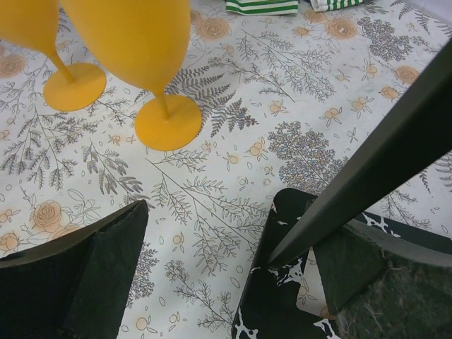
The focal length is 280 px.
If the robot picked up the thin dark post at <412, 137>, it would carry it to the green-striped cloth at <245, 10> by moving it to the left in the frame.
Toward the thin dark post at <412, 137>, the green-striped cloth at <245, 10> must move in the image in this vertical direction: down.
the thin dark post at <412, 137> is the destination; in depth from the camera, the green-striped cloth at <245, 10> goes closer
